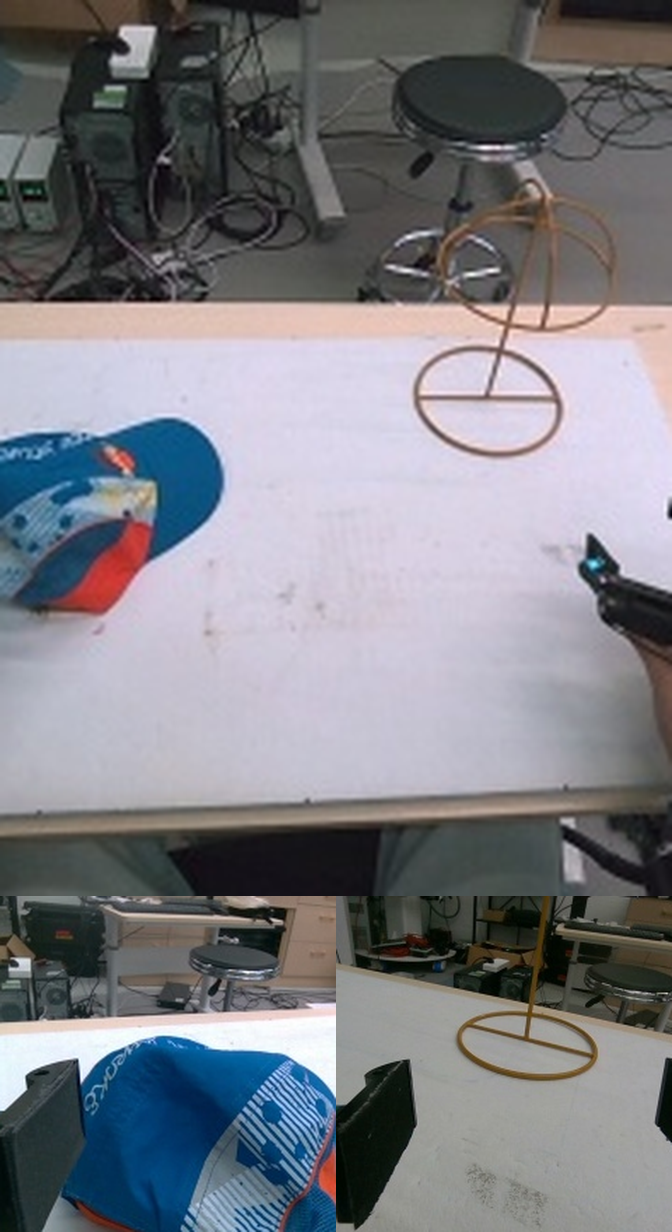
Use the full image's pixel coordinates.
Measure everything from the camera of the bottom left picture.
The distance between the lens and the spot at pixel <209, 1212> is 16.7 centimetres.
The z-distance from the camera to the spot at pixel <98, 987> is 259.4 centimetres.
From where the picture was taken, the blue-and-orange fabric cap at pixel <209, 1145> is about 17.5 centimetres away.
From the lens, the spot at pixel <188, 1077> is about 17.7 centimetres away.
From the viewpoint of this photo, the spot at pixel <297, 1096> is 18.2 centimetres away.
